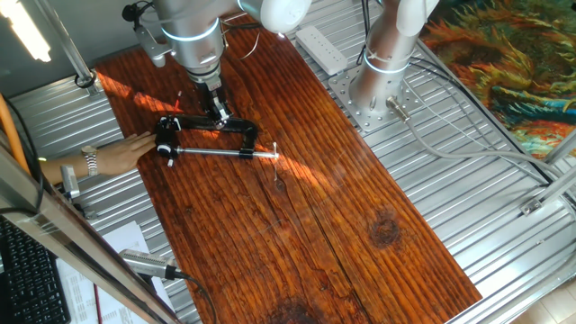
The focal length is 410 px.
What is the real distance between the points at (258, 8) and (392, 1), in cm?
41.2
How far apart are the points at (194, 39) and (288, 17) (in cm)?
16.9
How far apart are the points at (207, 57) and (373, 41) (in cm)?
48.8
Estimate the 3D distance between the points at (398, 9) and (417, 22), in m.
0.07
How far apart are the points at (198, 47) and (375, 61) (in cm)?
53.9
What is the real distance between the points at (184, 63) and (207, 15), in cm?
11.2
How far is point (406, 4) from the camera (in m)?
0.90
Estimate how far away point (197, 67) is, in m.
0.77
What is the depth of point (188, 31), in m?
0.69
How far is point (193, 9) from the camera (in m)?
0.66
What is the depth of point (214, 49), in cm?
75.4
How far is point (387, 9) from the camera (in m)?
0.96
